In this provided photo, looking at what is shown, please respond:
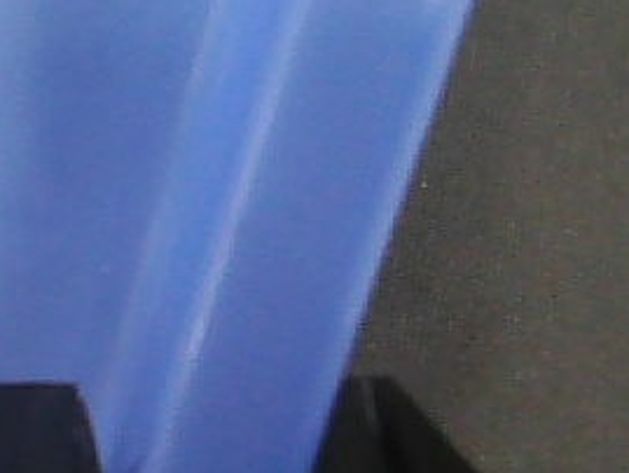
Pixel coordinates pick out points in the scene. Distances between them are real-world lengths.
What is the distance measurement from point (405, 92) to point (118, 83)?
51 millimetres

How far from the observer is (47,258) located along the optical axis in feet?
0.478

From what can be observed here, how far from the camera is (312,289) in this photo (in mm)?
101

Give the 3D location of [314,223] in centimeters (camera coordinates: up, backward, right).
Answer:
(0.1, -10.2, 0.0)

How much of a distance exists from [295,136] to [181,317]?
0.156ft

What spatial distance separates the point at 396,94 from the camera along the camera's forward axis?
10.3 cm

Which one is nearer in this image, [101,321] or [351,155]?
[351,155]

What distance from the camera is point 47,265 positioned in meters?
0.146

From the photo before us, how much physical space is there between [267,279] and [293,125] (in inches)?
0.55

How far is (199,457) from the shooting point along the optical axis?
0.095 meters

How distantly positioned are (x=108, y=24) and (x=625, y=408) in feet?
0.563

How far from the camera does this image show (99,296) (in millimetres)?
149

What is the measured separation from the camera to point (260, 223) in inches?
3.98

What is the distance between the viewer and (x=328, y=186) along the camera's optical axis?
10.2 cm

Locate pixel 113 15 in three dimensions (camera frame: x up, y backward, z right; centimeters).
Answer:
(2.7, -13.9, -2.5)

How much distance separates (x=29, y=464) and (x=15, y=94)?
0.200 ft

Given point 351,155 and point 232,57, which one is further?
point 232,57

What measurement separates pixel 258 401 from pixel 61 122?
0.059 m

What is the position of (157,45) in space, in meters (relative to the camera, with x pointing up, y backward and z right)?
(0.024, -0.142, -0.020)

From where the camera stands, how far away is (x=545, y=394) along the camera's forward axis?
0.829ft
